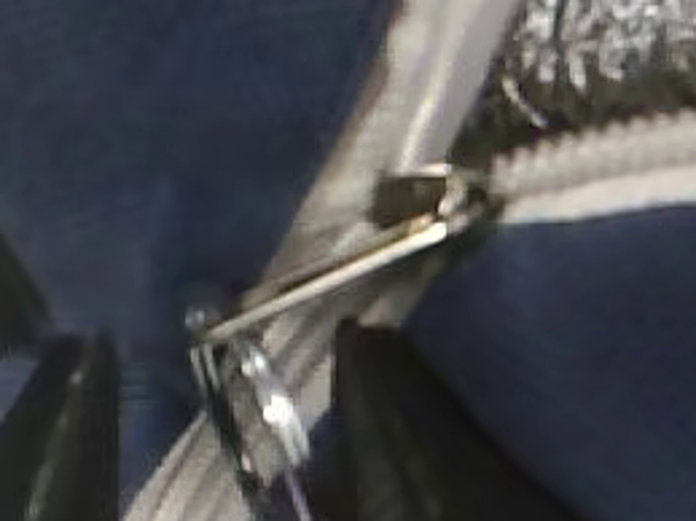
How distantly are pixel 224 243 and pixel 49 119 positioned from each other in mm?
17

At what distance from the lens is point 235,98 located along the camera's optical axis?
100 mm

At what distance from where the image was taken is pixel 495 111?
0.097m

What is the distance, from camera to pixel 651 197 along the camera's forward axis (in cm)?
9.1

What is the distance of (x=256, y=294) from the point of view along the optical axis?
0.343 feet

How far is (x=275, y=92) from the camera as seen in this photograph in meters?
0.099

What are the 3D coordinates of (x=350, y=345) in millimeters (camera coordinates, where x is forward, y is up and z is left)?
(107, -7, 0)

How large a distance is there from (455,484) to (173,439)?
0.034 meters

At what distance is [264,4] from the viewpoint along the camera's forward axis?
0.095 m

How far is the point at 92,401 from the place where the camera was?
0.102 meters

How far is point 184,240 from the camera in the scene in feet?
0.355

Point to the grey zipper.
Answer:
(444, 4)

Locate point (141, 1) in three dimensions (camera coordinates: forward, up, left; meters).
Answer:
(0.098, 0.020, 0.016)

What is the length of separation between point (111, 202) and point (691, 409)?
4.8 cm

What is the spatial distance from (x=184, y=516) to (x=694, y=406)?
48mm
